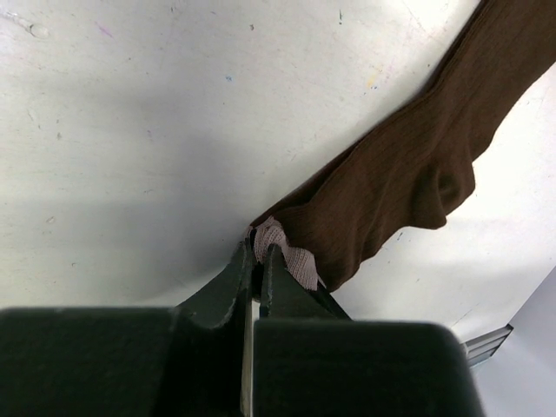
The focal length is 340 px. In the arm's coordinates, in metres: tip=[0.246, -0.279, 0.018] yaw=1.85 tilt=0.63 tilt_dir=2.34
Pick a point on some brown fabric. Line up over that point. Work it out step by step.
Brown fabric: at (406, 174)
Spot straight below the gripper: (253, 240)
Gap right in the picture: about 0.087 m
Gap up in the picture: about 0.014 m
Picture right, in the arm's axes = (cos(yaw), sin(yaw)) = (cos(1.85), sin(1.85)) = (-0.276, 0.961)
Picture up, in the arm's axes = (-sin(yaw), cos(yaw)) = (-0.961, -0.276)
Move = gap right * picture right + gap up * picture up = 0.087 * (-0.276, 0.961) + 0.014 * (-0.961, -0.276) = (-0.037, 0.080) m
Target = tip + move = (0.246, -0.279) + (-0.037, 0.080) = (0.209, -0.199) m
Distance to move = sqrt((-0.037)^2 + 0.080^2) = 0.088 m
Lined up already (within 0.02 m)? 0.088 >= 0.02, so no
